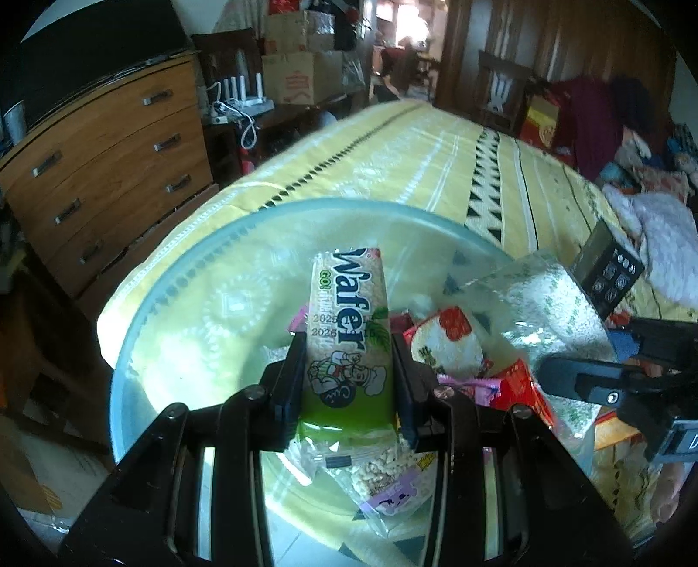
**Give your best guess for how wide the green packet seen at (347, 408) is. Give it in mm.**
32

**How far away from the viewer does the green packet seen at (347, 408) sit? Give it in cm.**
8.7

